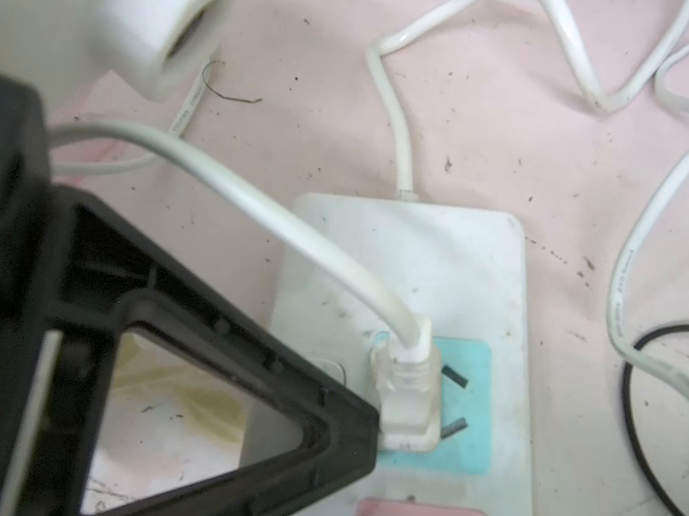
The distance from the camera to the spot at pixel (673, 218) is 165 millimetres.
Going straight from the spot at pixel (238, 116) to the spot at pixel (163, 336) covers 134 millimetres.
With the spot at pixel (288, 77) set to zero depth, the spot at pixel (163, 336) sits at -121 millimetres.
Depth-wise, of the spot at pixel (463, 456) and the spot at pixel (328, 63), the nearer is the spot at pixel (463, 456).
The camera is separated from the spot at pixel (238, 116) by 202 millimetres.
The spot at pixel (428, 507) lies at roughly 120 millimetres from the camera.
